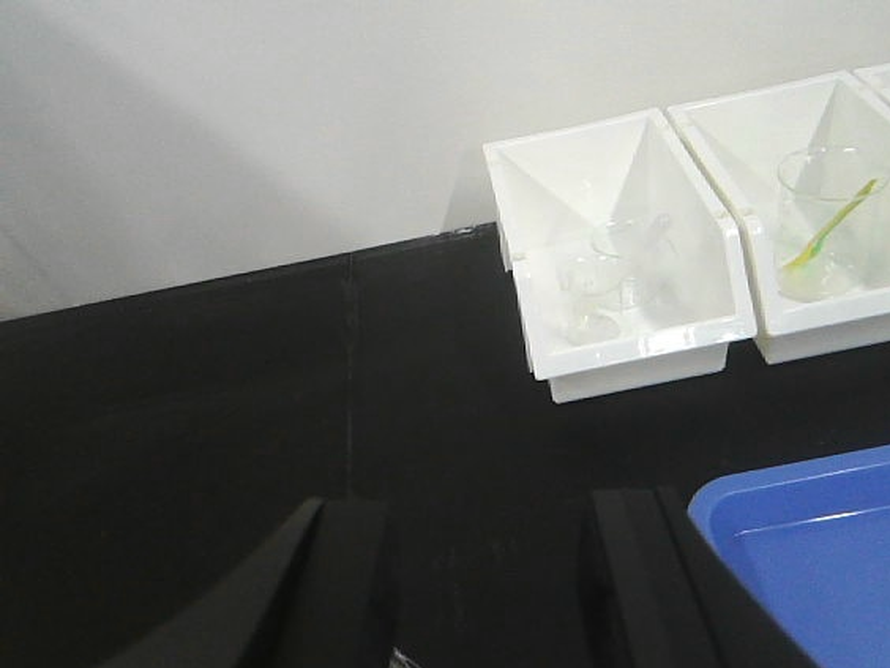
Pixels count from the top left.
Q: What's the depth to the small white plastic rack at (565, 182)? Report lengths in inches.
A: 26.8
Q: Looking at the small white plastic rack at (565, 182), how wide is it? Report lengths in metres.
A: 0.152
